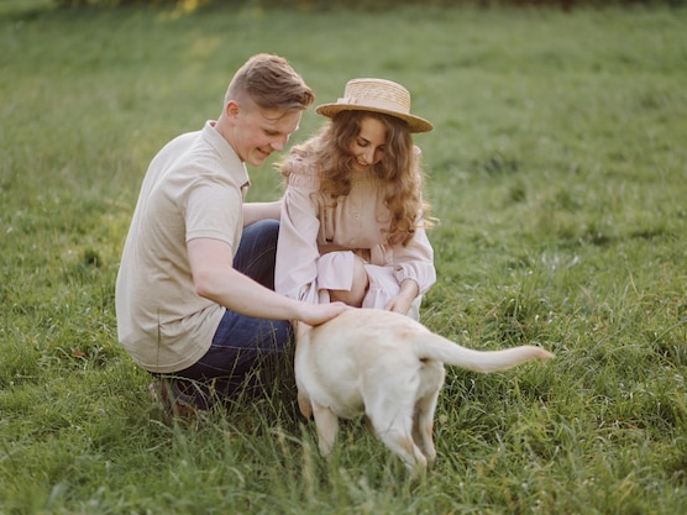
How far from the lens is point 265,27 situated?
1722 cm

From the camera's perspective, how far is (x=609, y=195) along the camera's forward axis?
6.48 metres

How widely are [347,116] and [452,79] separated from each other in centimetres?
890

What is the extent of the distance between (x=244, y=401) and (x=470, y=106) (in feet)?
26.2

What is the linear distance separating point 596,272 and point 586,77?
7.38m

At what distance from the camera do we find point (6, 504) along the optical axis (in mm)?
2512

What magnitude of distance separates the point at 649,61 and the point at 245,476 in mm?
11294

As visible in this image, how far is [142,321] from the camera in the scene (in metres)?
3.19

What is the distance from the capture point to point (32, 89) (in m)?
10.4

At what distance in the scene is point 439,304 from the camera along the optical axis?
4375 millimetres

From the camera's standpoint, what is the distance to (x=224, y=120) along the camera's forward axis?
3.15m

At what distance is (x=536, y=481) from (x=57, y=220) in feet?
13.8

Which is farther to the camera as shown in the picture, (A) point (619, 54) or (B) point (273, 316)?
(A) point (619, 54)

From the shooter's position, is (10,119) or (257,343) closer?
(257,343)

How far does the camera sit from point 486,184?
23.9ft

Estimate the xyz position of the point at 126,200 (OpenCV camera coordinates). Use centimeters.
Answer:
(-184, -48, 618)

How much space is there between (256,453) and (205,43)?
1422 cm

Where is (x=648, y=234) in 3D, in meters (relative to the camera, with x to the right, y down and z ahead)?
(2.34, -0.18, 5.60)

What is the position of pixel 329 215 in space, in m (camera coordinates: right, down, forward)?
(-0.07, -0.22, 3.80)

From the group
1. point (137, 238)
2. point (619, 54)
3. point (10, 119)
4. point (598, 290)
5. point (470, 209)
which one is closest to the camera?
point (137, 238)

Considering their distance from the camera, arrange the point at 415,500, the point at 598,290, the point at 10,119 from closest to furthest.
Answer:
the point at 415,500
the point at 598,290
the point at 10,119

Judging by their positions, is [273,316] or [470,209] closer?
[273,316]

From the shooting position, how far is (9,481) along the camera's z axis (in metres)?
2.74
